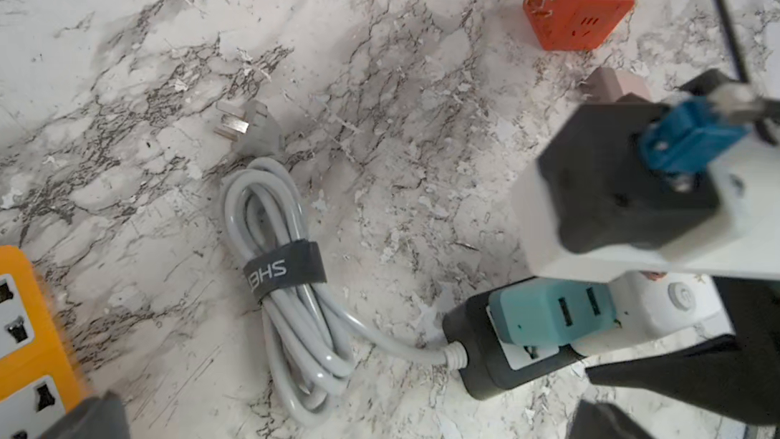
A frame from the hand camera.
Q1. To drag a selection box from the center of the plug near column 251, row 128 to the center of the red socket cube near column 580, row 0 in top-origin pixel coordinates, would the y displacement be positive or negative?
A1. negative

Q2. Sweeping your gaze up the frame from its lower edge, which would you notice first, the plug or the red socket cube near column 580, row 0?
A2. the plug

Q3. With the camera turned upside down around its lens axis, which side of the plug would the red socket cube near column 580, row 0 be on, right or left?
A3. left

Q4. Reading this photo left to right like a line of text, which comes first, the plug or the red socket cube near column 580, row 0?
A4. the plug

